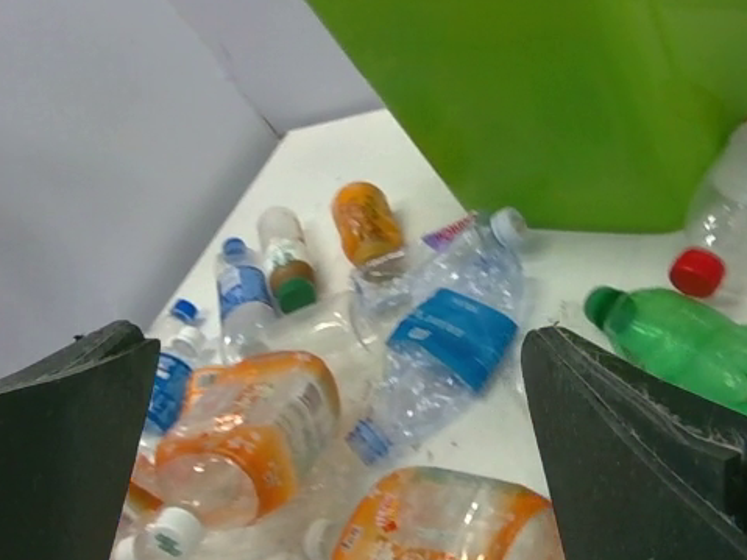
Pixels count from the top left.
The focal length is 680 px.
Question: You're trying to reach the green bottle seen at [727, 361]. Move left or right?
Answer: Right

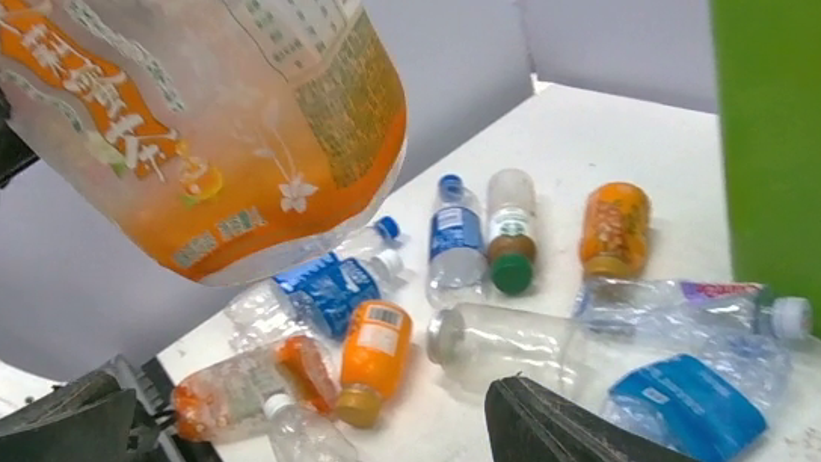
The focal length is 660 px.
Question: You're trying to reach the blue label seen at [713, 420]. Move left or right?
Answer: Right

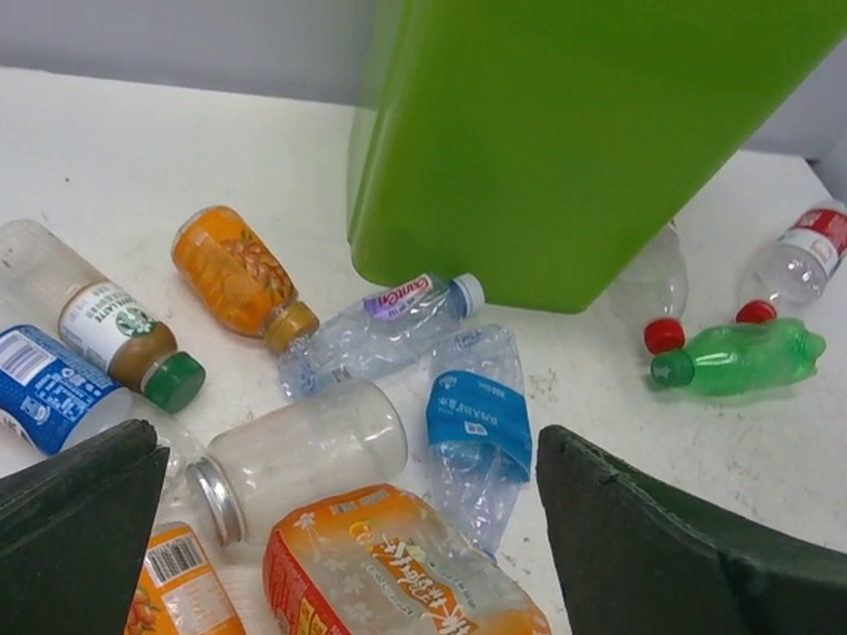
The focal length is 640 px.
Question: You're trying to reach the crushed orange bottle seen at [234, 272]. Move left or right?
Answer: Left

